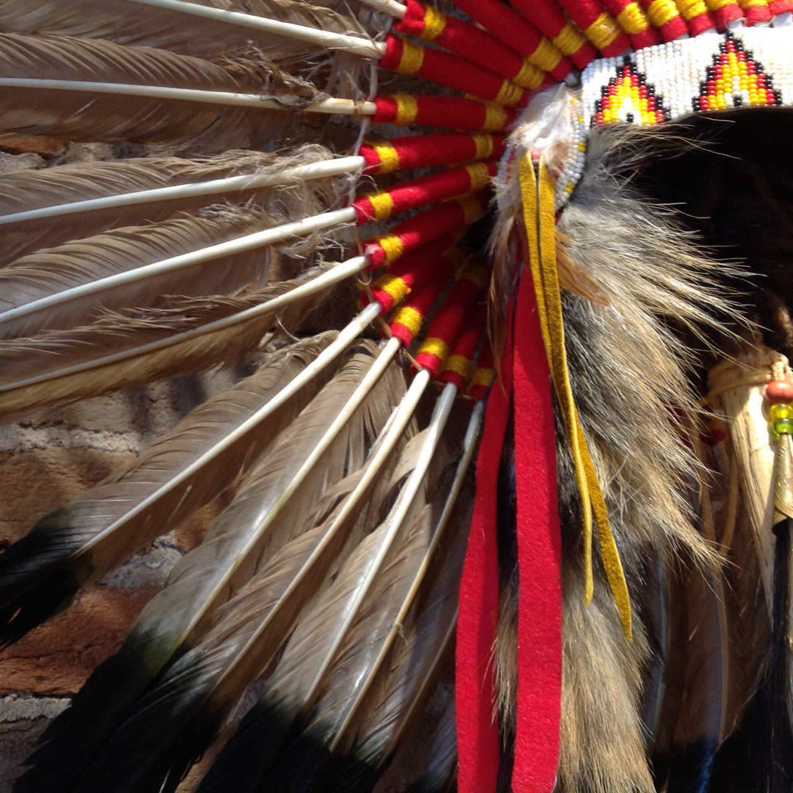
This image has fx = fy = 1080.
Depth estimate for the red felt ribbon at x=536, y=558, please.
roughly 44.0 centimetres
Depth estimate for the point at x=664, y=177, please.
roughly 47.1 centimetres
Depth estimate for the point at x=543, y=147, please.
roughly 45.5 centimetres
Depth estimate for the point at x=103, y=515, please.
roughly 43.7 centimetres
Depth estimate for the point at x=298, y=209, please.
roughly 46.6 centimetres
